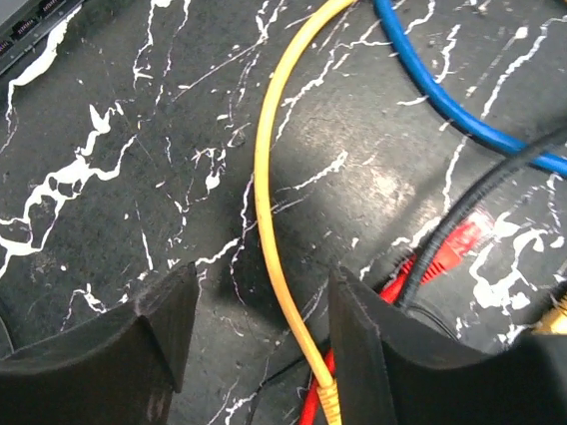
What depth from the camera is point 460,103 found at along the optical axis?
0.186 m

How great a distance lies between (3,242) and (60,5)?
11.0 centimetres

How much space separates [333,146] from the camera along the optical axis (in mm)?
190

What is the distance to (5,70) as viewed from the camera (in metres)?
0.193

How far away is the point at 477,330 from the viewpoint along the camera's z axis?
19.5 cm

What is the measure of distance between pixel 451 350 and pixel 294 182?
0.128 m

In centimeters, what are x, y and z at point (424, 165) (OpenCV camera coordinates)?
(6.1, -2.1, 18.9)

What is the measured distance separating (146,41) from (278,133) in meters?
0.070

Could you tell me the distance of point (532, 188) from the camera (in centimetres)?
18.8

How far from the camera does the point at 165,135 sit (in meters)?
0.193

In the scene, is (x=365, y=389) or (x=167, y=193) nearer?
(x=365, y=389)

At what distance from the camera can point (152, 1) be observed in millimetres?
188

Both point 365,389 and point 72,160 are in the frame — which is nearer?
point 365,389

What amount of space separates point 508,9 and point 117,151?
17.9 cm

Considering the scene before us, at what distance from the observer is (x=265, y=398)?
0.665ft

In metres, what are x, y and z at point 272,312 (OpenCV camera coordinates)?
(-0.005, 0.046, 0.198)
